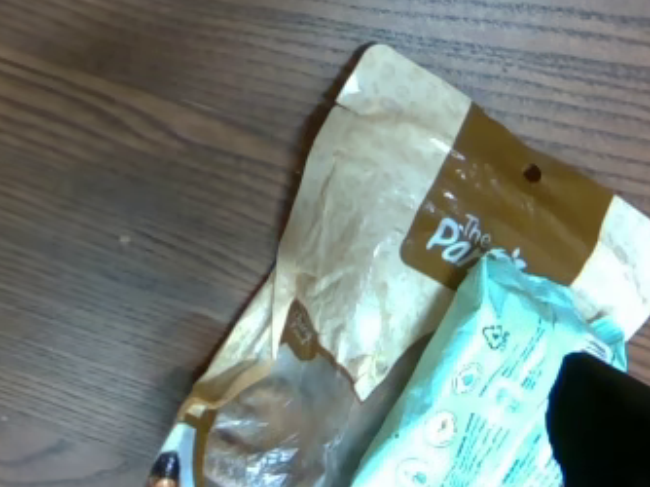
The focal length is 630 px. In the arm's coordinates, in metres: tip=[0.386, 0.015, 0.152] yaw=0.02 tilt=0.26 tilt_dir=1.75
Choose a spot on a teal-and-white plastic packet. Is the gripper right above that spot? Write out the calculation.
Teal-and-white plastic packet: pixel (458, 454)
Going straight down, the gripper lands at: (256, 165)
Gap right in the picture ≈ 0.071 m
Gap up in the picture ≈ -0.088 m
Picture right, in the arm's axes = (cos(yaw), sin(yaw)) = (cos(0.02), sin(0.02)) = (1.000, 0.020)
Picture up, in the arm's axes = (-sin(yaw), cos(yaw)) = (-0.020, 1.000)
Move = gap right × picture right + gap up × picture up = 0.071 × (1.000, 0.020) + (-0.088) × (-0.020, 1.000) = (0.073, -0.087) m
Target = tip + move = (0.386, 0.015) + (0.073, -0.087) = (0.459, -0.072) m
Length of the move = √(0.073² + (-0.087)²) = 0.114 m
Lined up (within 0.02 m)? 0.114 ≥ 0.02, so no
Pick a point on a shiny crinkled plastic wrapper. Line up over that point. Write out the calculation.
Shiny crinkled plastic wrapper: pixel (427, 193)
Going straight down, the gripper lands at: (256, 165)
Gap right in the picture ≈ 0.060 m
Gap up in the picture ≈ -0.003 m
Picture right, in the arm's axes = (cos(yaw), sin(yaw)) = (cos(0.02), sin(0.02)) = (1.000, 0.020)
Picture up, in the arm's axes = (-sin(yaw), cos(yaw)) = (-0.020, 1.000)
Move = gap right × picture right + gap up × picture up = 0.060 × (1.000, 0.020) + (-0.003) × (-0.020, 1.000) = (0.060, -0.002) m
Target = tip + move = (0.386, 0.015) + (0.060, -0.002) = (0.446, 0.013) m
Length of the move = √(0.060² + (-0.002)²) = 0.060 m
Lined up before the move (within 0.02 m)? 0.060 ≥ 0.02, so no
